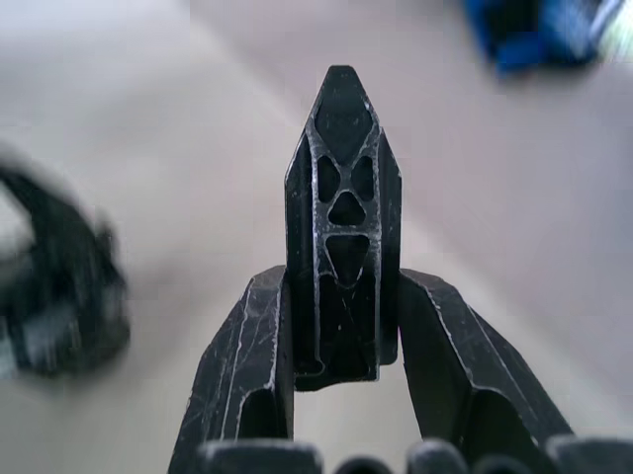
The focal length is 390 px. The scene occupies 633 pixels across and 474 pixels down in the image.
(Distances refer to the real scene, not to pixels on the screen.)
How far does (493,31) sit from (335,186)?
36.1 cm

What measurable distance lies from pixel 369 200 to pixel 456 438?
4.7 cm

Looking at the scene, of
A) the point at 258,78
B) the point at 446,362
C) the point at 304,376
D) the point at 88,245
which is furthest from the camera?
the point at 258,78

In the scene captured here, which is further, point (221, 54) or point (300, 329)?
point (221, 54)

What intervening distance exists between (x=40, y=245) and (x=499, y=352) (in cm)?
17.1

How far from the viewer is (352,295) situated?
8.3cm

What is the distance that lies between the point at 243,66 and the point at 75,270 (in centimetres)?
21.0

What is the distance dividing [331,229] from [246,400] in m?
0.038

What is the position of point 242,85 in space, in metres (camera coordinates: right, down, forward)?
(-0.057, -0.114, 0.292)

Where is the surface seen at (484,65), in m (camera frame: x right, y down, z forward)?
(0.149, -0.151, 0.340)

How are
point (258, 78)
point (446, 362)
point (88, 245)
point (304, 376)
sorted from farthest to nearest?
1. point (258, 78)
2. point (88, 245)
3. point (304, 376)
4. point (446, 362)

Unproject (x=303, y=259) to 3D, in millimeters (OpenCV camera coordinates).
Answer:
(-3, 5, 82)

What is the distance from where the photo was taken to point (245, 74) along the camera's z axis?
0.298 metres

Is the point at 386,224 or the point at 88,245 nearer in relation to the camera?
the point at 386,224

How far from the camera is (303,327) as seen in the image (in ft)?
0.273

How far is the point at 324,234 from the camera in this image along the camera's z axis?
0.081 meters

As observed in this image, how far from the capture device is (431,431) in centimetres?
6.9

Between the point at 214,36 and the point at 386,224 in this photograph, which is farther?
the point at 214,36

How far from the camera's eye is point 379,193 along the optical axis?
0.272 feet

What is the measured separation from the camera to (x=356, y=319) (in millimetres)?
83

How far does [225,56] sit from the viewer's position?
0.304 metres

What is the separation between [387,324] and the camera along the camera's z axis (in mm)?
85

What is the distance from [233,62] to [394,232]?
27.1 centimetres
